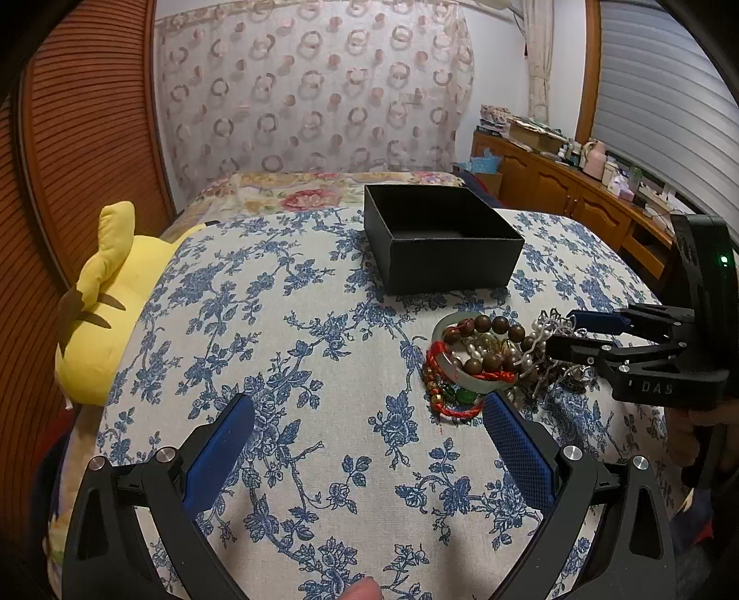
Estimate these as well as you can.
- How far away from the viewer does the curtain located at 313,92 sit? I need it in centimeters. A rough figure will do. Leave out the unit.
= 150
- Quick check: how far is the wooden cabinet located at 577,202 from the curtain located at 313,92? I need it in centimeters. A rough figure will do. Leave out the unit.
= 181
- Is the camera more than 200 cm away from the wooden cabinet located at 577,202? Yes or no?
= No.
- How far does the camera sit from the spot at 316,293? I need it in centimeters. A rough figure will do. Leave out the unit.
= 25
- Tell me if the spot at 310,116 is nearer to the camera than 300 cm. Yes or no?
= Yes.
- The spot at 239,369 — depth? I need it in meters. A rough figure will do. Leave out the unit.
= 0.19
